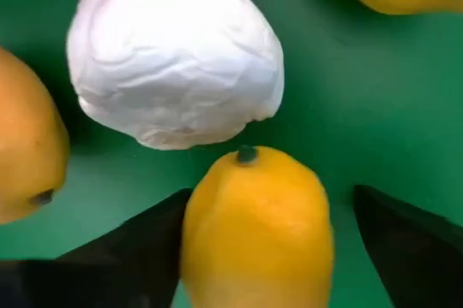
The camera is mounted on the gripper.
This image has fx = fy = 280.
Which direction, right or left, in the image should the yellow lemon near (256, 227) be carried to place it onto the white garlic bulb near (176, 70)? Answer: left
For the yellow lemon near (256, 227) to have a smaller x coordinate than the white garlic bulb near (176, 70), which way must the x-axis increase across the image: right or left? Answer: left
